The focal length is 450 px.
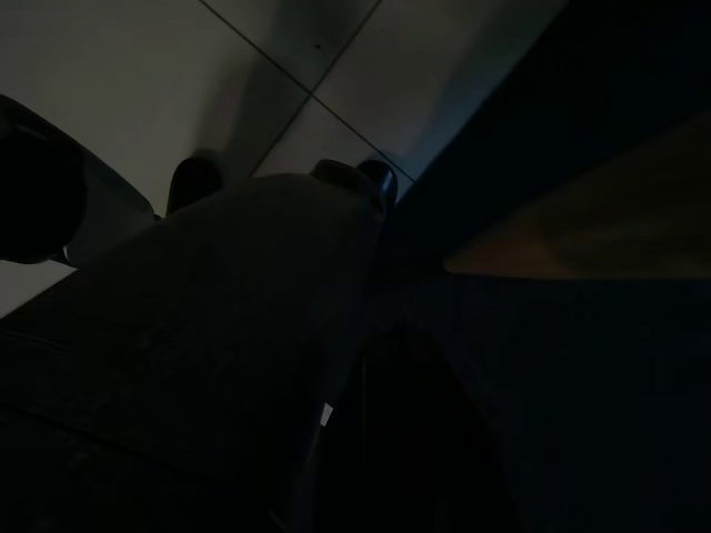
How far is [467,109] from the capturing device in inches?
21.48

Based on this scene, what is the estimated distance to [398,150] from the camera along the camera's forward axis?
1.844ft

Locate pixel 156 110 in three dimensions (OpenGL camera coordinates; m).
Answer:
(-0.247, 0.186, -0.556)

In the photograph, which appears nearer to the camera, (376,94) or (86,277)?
(86,277)

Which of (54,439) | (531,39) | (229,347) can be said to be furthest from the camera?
(531,39)

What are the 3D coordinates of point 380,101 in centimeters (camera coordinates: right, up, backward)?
(3.0, 19.3, -54.7)

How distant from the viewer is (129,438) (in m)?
0.06

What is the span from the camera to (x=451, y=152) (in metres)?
0.56

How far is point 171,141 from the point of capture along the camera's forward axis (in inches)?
22.19

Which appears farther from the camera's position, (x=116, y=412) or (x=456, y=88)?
(x=456, y=88)

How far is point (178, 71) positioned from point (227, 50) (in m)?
0.07

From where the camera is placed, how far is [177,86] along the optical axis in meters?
0.55

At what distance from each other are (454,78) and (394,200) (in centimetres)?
16.1

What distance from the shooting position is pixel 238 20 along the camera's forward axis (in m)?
0.53

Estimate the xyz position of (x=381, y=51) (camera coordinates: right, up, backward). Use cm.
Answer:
(3.0, 24.8, -53.3)

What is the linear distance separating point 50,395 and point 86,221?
0.30 meters

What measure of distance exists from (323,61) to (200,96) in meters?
0.16

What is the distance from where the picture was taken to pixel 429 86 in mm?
541

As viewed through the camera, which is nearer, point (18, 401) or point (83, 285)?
point (18, 401)

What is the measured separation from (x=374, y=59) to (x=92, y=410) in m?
0.54

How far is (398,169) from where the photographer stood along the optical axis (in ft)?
1.87

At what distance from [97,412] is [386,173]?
0.52 m

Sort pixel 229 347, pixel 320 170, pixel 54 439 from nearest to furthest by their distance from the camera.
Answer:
pixel 54 439, pixel 229 347, pixel 320 170
